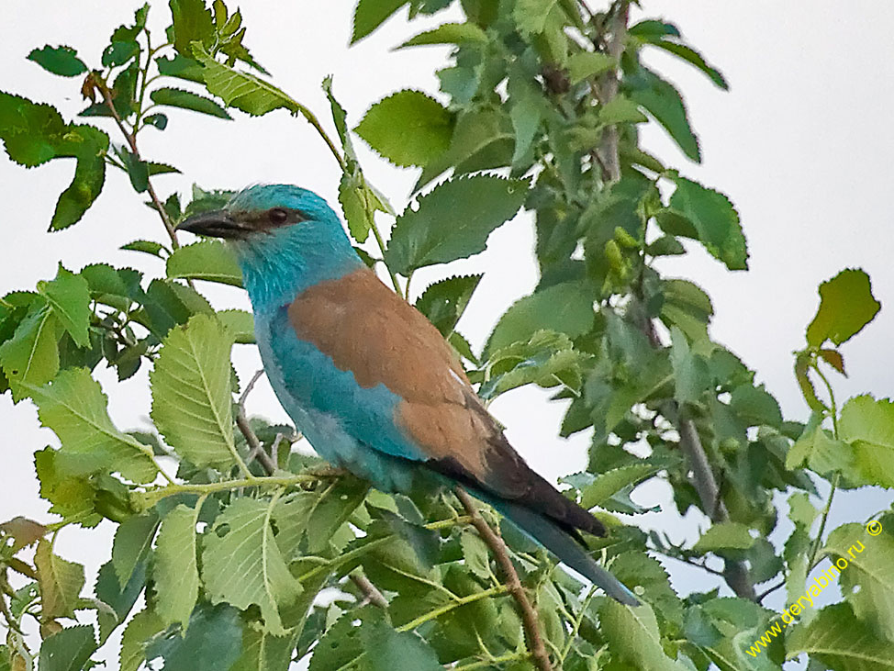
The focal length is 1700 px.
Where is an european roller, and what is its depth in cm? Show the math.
Location: (377, 373)
Edge pixels: (218, 210), (631, 604)
Apparent span = √((631 - 218)² + (604 - 210)²) = 571 px
Physical span ≈ 27.5 cm
Depth = focal length × physical span / apparent span = 1700 × 27.5 / 571 = 81.9 cm
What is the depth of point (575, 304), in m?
0.970
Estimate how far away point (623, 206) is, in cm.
97.6
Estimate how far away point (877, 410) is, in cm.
79.4
